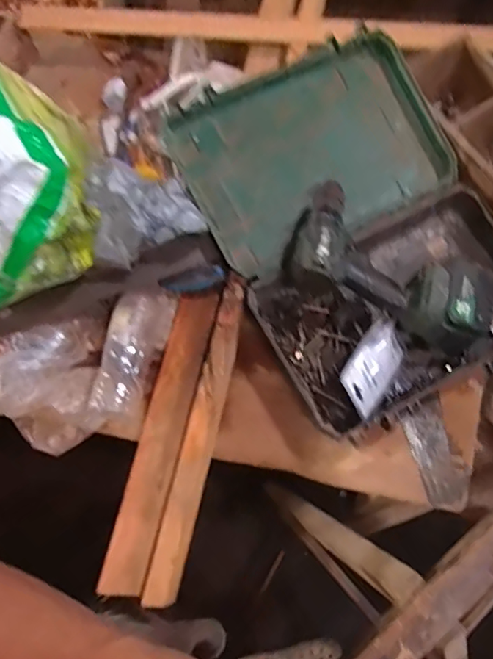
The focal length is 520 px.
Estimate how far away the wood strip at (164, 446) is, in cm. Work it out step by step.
Edge pixels: (199, 294), (118, 596)
Physical size ≈ 41.0 cm
Size in pixels = √((199 - 118)² + (596 - 294)²) = 313 px
Distance = focal length · physical size / size in pixels = 520 · 41.0 / 313 = 68.1 cm
